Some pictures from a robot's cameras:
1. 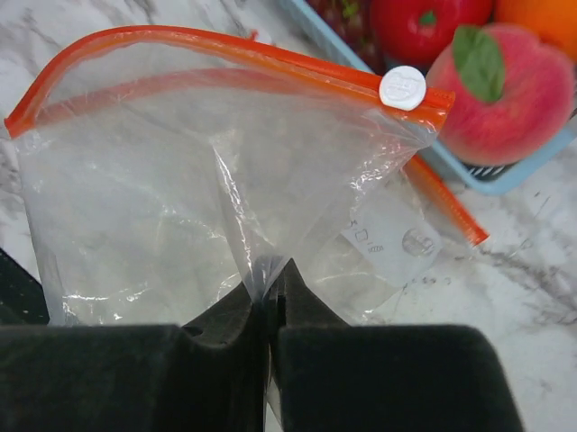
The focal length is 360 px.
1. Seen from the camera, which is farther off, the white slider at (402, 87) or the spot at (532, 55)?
the spot at (532, 55)
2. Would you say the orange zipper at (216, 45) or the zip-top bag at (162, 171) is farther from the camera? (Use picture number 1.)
the zip-top bag
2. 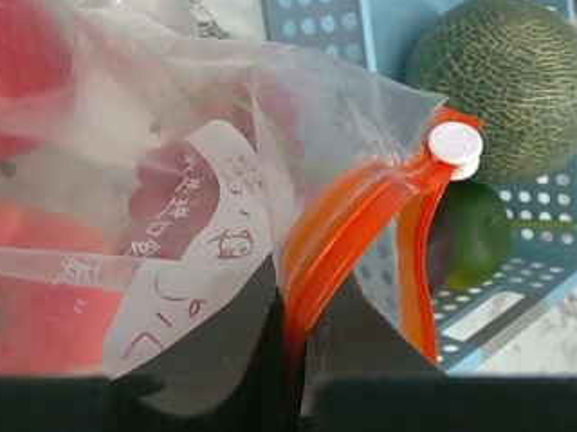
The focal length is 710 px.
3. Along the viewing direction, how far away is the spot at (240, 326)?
96 mm
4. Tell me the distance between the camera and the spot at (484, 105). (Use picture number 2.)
393 mm
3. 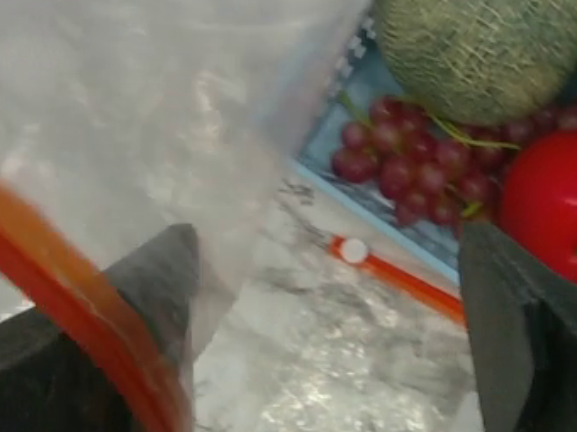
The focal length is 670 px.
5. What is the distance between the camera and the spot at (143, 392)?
114 mm
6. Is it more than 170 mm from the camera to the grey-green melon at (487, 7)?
yes
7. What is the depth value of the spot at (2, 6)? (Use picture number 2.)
254 mm
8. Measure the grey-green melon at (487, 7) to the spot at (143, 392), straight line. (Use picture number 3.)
247 mm
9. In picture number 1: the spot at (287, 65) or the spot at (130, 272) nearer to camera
the spot at (287, 65)
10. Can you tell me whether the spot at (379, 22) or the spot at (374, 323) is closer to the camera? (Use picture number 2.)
the spot at (374, 323)
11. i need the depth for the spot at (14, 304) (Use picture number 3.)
486 mm
